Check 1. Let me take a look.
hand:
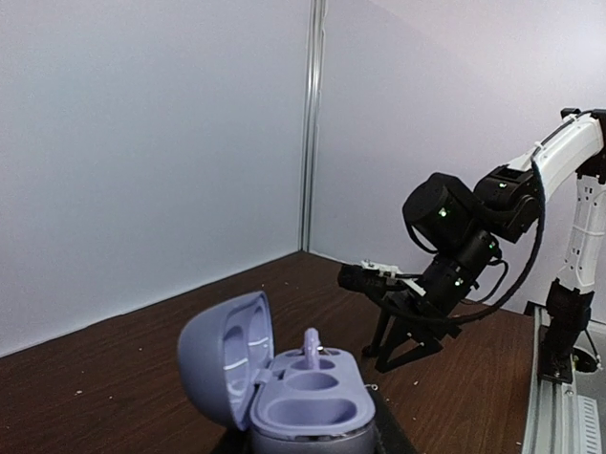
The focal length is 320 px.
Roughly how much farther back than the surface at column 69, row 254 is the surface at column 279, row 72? ~13.7 inches.
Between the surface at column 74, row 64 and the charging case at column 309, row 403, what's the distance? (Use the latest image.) ~25.6 inches.
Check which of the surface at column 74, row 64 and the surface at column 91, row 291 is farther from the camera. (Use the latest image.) The surface at column 91, row 291.
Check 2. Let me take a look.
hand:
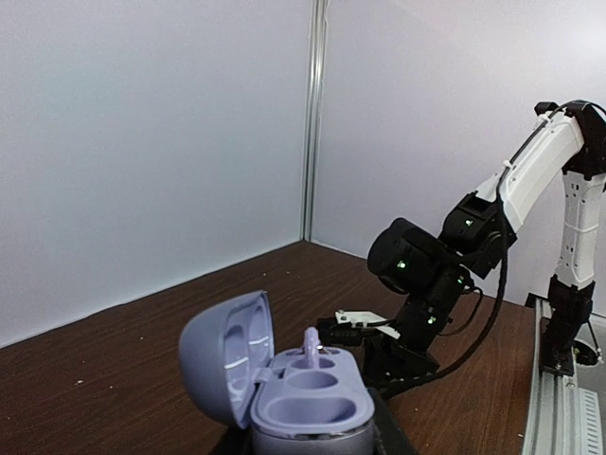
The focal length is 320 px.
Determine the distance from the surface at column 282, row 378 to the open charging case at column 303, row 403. ~0.5 inches.
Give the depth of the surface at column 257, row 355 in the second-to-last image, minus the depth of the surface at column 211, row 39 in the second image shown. -20.6 inches.
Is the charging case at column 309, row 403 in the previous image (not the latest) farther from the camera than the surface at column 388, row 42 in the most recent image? No.
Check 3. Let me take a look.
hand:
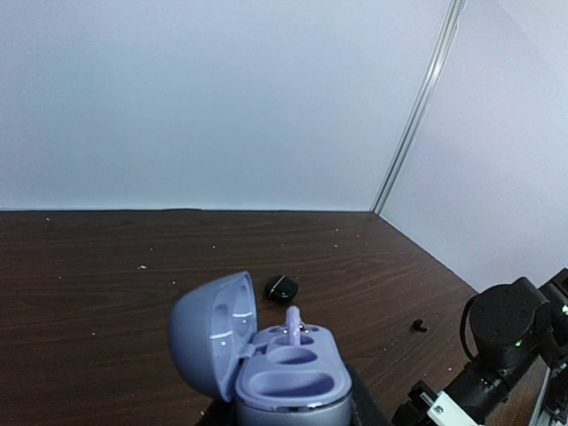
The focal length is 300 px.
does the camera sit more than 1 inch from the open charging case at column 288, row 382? Yes.
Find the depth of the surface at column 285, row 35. ~21.2 inches.
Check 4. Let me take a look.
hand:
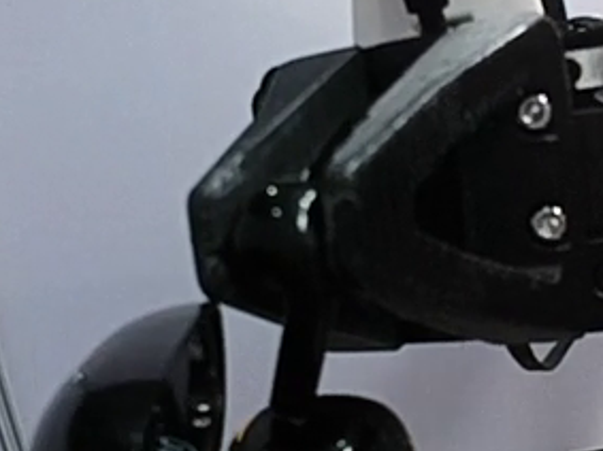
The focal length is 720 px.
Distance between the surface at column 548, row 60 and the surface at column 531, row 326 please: ~1.9 inches.
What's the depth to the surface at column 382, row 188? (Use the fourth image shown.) ~3.4 inches.
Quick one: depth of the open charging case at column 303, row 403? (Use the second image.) ~2.5 inches.
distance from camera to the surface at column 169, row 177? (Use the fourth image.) ~32.1 inches.
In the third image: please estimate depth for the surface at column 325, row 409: ~2.1 inches.
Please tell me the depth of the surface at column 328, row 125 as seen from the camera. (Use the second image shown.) ~37.4 inches.
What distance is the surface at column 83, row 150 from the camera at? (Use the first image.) ~19.2 inches.
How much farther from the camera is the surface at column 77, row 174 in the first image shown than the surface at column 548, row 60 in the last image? 14.3 inches.
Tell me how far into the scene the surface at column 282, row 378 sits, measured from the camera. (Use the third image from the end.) ~3.0 inches.
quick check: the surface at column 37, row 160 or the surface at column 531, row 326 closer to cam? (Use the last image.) The surface at column 531, row 326.
